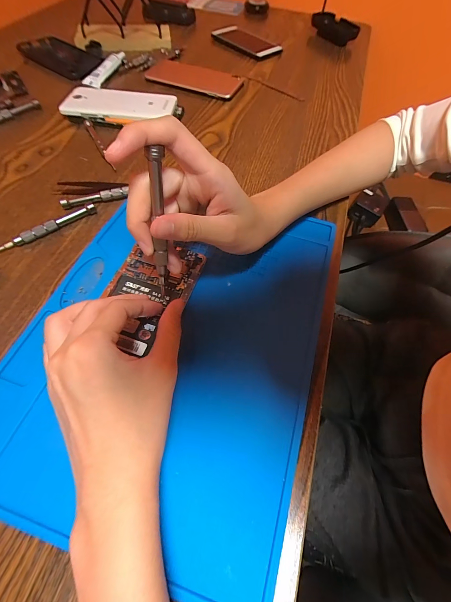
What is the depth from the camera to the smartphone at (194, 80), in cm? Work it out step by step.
Edge pixels: (149, 68), (239, 90)
Actual size across the line of sight: about 15.1 cm
Apparent size = sqrt((239 - 149)^2 + (90 - 68)^2) = 93 px
Focal length: about 280 px
Distance = focal length * actual size / apparent size = 280 * 15.1 / 93 = 45.5 cm
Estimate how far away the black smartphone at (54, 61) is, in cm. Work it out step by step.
Edge pixels: (20, 42), (90, 73)
Actual size across the line of sight: about 13.2 cm
Apparent size = sqrt((90 - 20)^2 + (73 - 42)^2) = 77 px
Distance = focal length * actual size / apparent size = 280 * 13.2 / 77 = 48.0 cm
